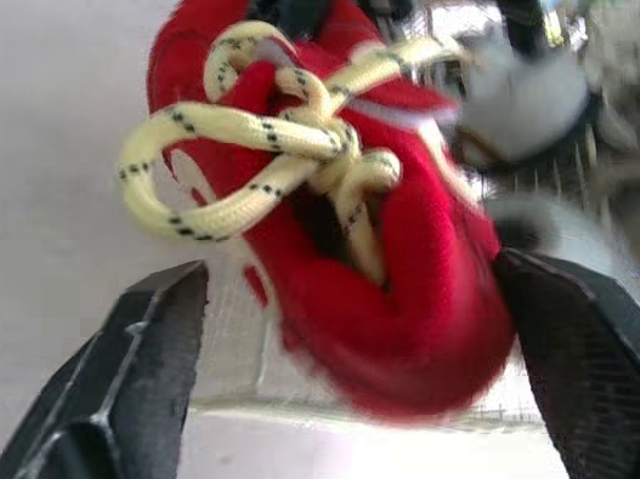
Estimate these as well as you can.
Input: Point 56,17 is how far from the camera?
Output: 30.9 centimetres
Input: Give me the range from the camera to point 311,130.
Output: 8.2 centimetres
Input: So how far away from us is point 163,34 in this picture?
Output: 14.6 centimetres
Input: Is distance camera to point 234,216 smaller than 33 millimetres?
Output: No
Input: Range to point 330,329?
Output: 8.4 centimetres
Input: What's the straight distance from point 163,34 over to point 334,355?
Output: 11.7 centimetres
